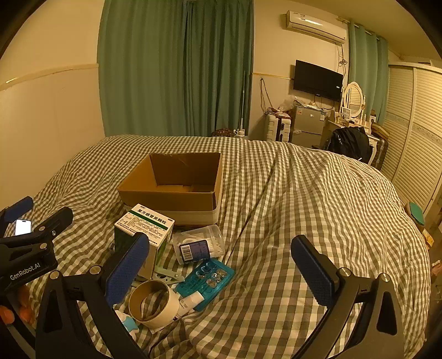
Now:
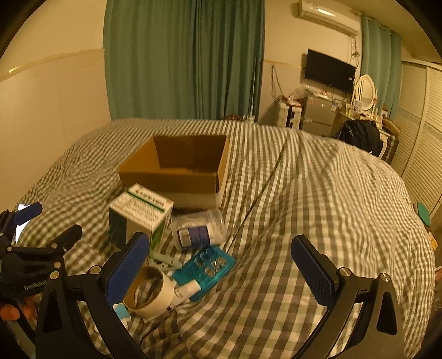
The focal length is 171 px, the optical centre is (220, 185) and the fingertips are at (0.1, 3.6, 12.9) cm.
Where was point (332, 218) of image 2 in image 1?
[322, 228]
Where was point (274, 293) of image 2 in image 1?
[272, 297]
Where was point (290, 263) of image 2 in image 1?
[285, 270]
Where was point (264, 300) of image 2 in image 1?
[264, 303]
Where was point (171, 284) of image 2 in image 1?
[175, 296]
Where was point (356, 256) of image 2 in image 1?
[346, 260]
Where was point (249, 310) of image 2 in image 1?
[251, 314]
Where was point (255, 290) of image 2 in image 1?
[255, 295]
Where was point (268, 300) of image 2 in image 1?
[267, 303]
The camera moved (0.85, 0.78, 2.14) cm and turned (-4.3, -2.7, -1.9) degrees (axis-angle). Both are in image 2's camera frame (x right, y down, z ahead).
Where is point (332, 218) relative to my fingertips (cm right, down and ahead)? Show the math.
Match in image 1: (322, 228)
Lens distortion: too large to triangulate
Estimated depth ≈ 20.6 cm
Right of the camera ≈ 16.3 cm
Down from the camera ≈ 4.8 cm
Offset = (right, down, depth) − fingertips = (16.3, 4.8, 20.6) − (0.1, 3.6, 12.9) = (16.2, 1.2, 7.7) cm
If I closed now, would that point be between the fingertips? no
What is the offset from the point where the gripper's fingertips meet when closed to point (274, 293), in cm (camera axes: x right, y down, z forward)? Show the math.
Match in image 1: (272, 297)
Lens distortion: too large to triangulate
Estimated depth ≈ 14.1 cm
Right of the camera ≈ 5.4 cm
Down from the camera ≈ 10.9 cm
Offset = (right, down, depth) − fingertips = (5.4, 10.9, 14.1) − (0.1, 3.6, 12.9) = (5.3, 7.3, 1.2) cm
If I closed now, would that point be between the fingertips? no
